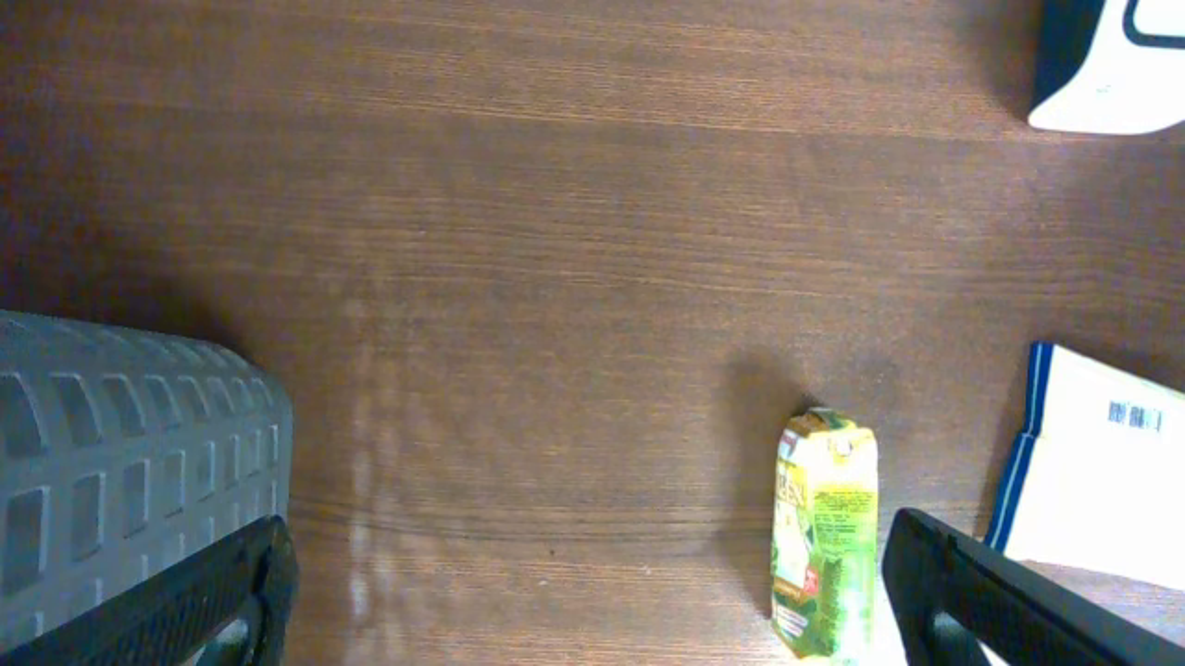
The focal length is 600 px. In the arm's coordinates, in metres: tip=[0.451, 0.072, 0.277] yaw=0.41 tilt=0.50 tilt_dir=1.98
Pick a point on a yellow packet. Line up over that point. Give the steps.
Yellow packet: at (824, 507)
Where the gripper would land: (592, 408)
Error right in the picture ≈ 0.126 m
Error up in the picture ≈ -0.048 m
Picture right, in the arm's axes = (cos(yaw), sin(yaw)) = (cos(0.41), sin(0.41)) = (0.917, 0.399)
Picture up, in the arm's axes = (-sin(yaw), cos(yaw)) = (-0.399, 0.917)
Move = error right · picture right + error up · picture up = 0.126 · (0.917, 0.399) + (-0.048) · (-0.399, 0.917) = (0.135, 0.006) m
New position = tip + move = (0.451, 0.072) + (0.135, 0.006) = (0.586, 0.078) m
Length of the move = √(0.135² + 0.006²) = 0.135 m
Lined up before moving (within 0.02 m)? 0.135 ≥ 0.02, so no
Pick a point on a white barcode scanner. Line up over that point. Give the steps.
White barcode scanner: at (1108, 91)
Where the gripper would land: (592, 408)
Error right in the picture ≈ 0.296 m
Error up in the picture ≈ 0.189 m
Picture right, in the arm's axes = (cos(yaw), sin(yaw)) = (cos(0.41), sin(0.41)) = (0.917, 0.399)
Picture up, in the arm's axes = (-sin(yaw), cos(yaw)) = (-0.399, 0.917)
Move = error right · picture right + error up · picture up = 0.296 · (0.917, 0.399) + 0.189 · (-0.399, 0.917) = (0.196, 0.291) m
New position = tip + move = (0.451, 0.072) + (0.196, 0.291) = (0.647, 0.363) m
Length of the move = √(0.196² + 0.291²) = 0.351 m
Lined up before moving (within 0.02 m)? 0.351 ≥ 0.02, so no
